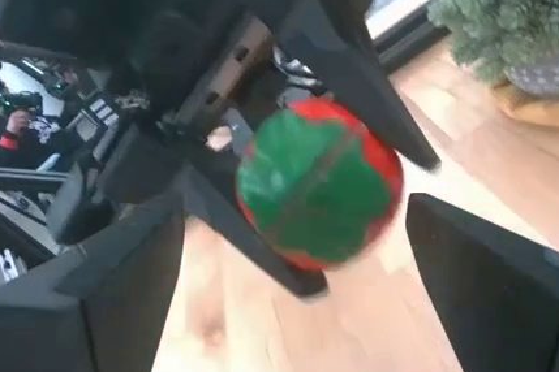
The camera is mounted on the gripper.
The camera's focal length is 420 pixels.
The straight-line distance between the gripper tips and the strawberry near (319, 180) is 13 mm.
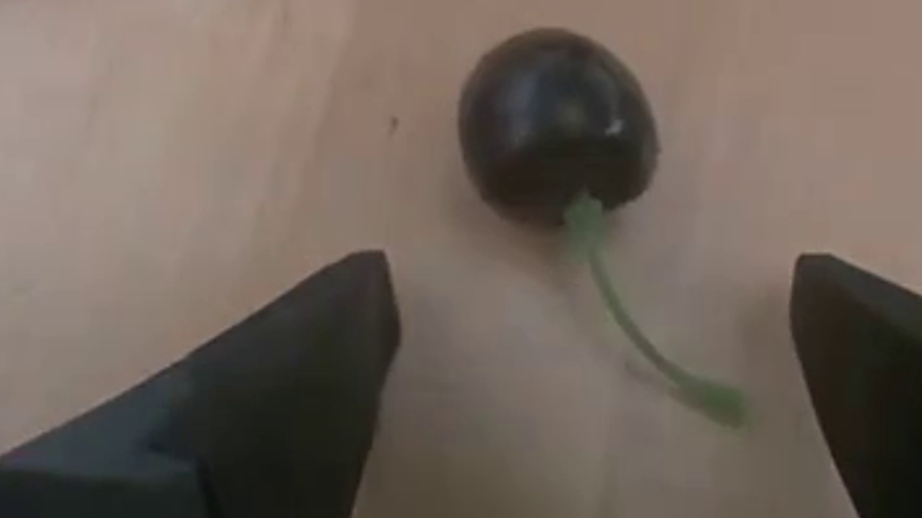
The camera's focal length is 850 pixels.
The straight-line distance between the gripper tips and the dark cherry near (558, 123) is 25 mm.
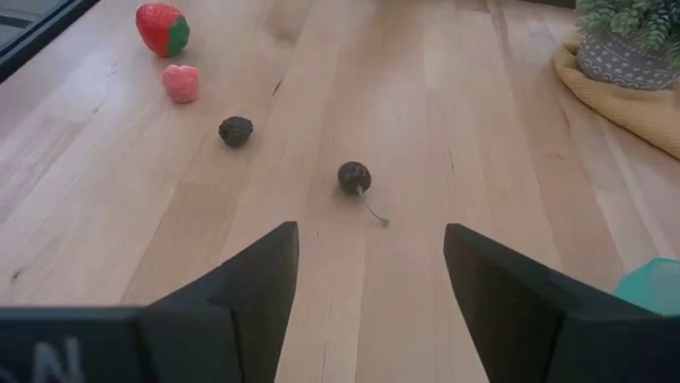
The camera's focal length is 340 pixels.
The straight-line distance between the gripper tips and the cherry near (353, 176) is 143 mm.
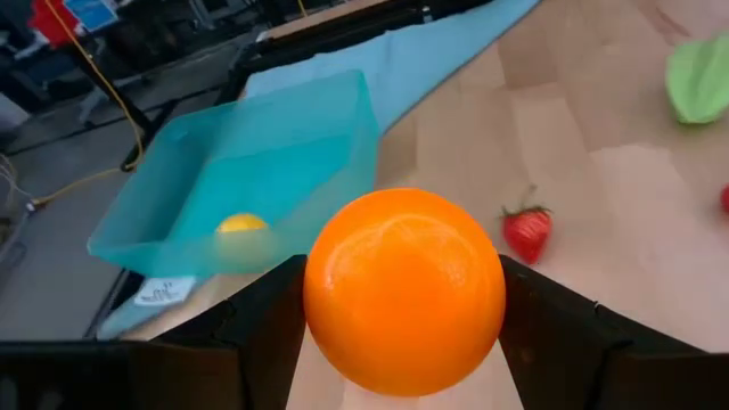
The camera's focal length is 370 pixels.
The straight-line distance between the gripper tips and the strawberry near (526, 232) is 156 mm.
